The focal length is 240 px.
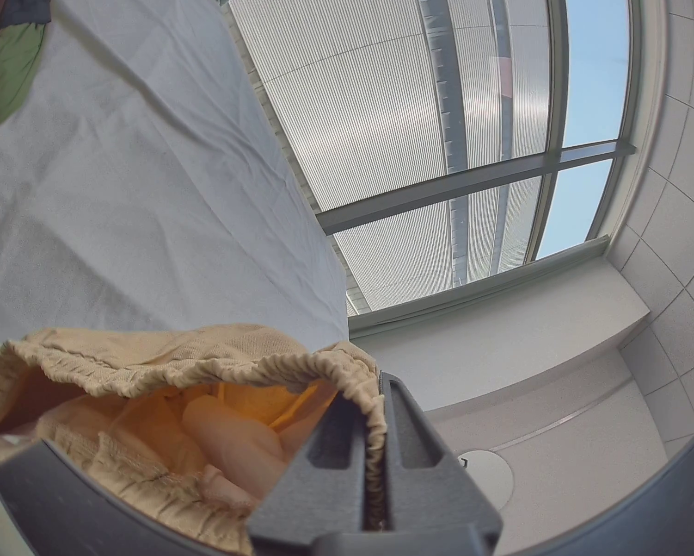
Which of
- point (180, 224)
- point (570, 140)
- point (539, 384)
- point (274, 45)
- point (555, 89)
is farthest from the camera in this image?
point (539, 384)

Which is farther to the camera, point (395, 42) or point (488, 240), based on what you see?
point (488, 240)

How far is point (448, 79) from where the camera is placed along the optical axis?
876mm

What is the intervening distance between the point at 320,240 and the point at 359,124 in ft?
2.09

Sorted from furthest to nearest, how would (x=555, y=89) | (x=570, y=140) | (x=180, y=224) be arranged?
(x=570, y=140), (x=555, y=89), (x=180, y=224)

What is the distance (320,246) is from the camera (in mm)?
1254

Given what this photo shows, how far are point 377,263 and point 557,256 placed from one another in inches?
67.54

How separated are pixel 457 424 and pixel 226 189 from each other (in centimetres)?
246.1

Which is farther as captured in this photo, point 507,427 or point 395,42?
point 507,427

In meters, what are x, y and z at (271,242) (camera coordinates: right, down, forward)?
(-0.241, -0.108, 0.740)

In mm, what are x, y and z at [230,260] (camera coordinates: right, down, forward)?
(-268, -36, 525)

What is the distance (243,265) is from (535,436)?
2.67 m

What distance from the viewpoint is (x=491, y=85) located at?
87.8 cm

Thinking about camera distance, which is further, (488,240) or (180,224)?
(488,240)

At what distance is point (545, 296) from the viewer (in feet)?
5.65

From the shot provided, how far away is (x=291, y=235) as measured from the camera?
36.01 inches

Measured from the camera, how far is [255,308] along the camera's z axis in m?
0.58

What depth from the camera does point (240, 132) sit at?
25.74 inches

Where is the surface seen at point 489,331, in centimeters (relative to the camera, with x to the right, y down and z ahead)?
(116.8, 46.4, 177.0)

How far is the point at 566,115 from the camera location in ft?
3.01

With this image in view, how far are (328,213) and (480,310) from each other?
150.1 cm

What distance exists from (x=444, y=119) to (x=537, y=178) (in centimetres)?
84.4

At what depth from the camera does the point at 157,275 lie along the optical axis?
1.083 ft
